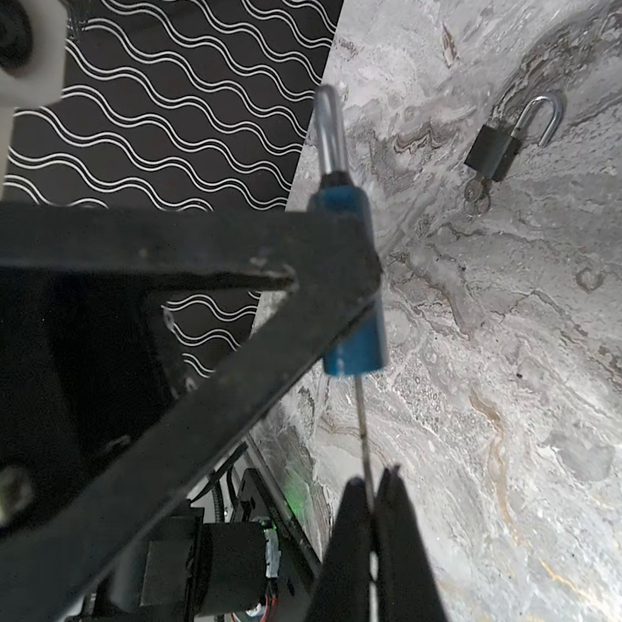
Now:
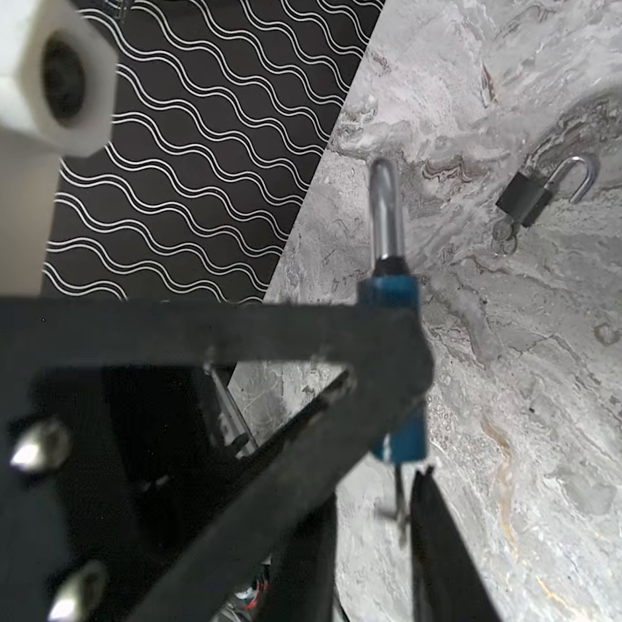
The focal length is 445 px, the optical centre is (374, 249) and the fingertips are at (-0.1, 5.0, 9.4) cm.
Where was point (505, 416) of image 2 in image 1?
[493, 386]
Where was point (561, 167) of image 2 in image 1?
[527, 110]
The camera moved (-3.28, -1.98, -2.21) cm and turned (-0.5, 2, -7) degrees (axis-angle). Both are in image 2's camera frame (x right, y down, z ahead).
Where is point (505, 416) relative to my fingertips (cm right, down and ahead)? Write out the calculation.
Match in image 1: (493, 386)
Lens distortion: small
Without the rotation = (493, 386) rotated by (0.5, -2, 7) degrees = (459, 393)
Shift in x = 459 - 505 = -46 px
Pixels from centre = 459 - 374 = 85 px
Depth = (focal length * move right - pixels from centre * move ahead) / shift = (445 * (-3.28) - 85 * (-2.21)) / (-46) = (-1459.6 - (-187.85)) / (-46) = -1271.75 / (-46) = 27.6 cm
Right of the camera ≈ 8.2 cm
Down from the camera ≈ 9.7 cm
Offset = (right, down, depth) - fingertips = (8.2, 9.7, 27.6) - (-0.1, 5.0, 9.4) = (8.3, 4.7, 18.2) cm
Between the fingers? no
